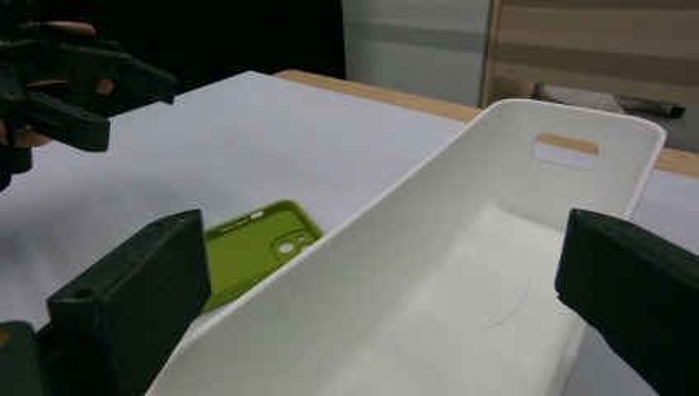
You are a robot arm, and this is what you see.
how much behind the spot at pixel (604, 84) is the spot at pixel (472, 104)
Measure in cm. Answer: Estimated 30.8 centimeters.
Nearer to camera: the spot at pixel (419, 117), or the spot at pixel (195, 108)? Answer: That's the spot at pixel (419, 117).
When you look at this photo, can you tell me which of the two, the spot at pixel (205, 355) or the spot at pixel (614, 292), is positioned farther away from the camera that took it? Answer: The spot at pixel (205, 355), by depth.
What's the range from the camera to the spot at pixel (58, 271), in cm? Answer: Maybe 28.8 centimeters.
